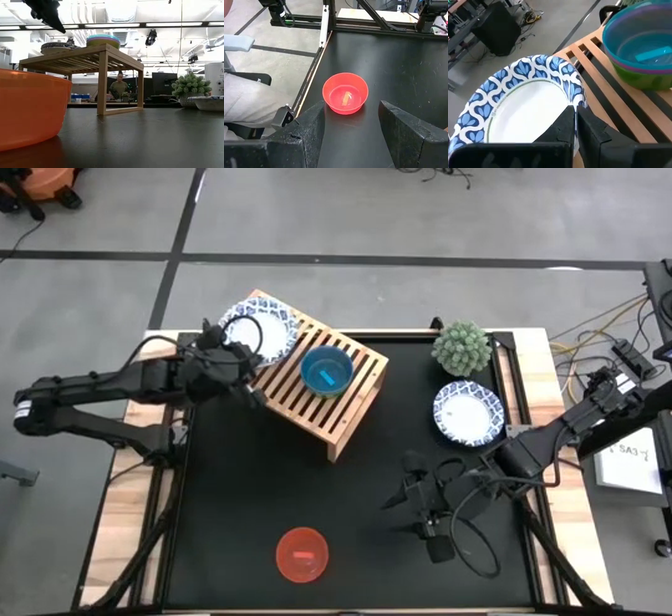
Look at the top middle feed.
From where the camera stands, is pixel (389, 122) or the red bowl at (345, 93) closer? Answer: pixel (389, 122)
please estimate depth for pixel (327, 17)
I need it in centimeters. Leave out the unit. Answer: 57.6
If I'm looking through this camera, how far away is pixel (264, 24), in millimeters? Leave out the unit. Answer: 2213
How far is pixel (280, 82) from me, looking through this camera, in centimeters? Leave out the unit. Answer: 152.4
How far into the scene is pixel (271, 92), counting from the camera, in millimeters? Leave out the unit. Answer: 769
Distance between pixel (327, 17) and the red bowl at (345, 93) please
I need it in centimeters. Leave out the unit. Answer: 31.5
